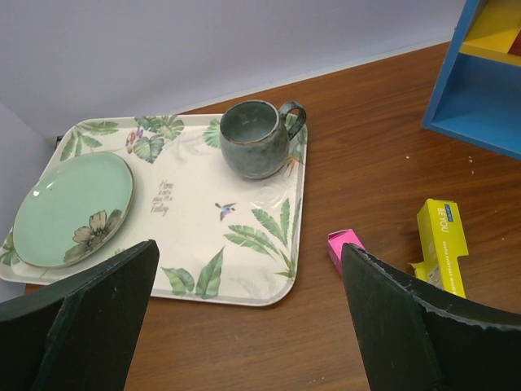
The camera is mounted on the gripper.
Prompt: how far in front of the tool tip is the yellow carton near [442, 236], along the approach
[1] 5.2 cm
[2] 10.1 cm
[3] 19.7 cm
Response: 2

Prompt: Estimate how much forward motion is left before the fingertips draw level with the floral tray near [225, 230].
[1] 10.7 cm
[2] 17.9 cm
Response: 2

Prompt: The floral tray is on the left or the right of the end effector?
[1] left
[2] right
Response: 1

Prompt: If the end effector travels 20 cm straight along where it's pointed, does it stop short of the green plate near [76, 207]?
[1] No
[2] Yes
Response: 2

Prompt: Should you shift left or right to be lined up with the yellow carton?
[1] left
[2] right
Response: 2

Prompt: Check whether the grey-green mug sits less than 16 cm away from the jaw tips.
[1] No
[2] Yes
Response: 1

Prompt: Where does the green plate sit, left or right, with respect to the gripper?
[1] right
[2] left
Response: 2

